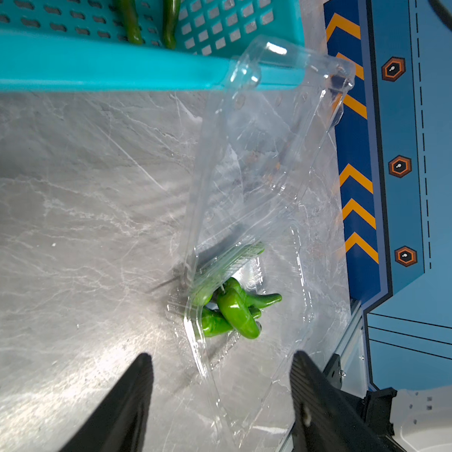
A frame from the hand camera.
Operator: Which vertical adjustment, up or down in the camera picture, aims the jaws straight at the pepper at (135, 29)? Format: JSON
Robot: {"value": "up"}
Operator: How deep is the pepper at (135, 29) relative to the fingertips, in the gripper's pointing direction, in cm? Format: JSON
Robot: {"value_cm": 17.8}
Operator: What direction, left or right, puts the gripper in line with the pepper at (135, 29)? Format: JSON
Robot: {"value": "left"}
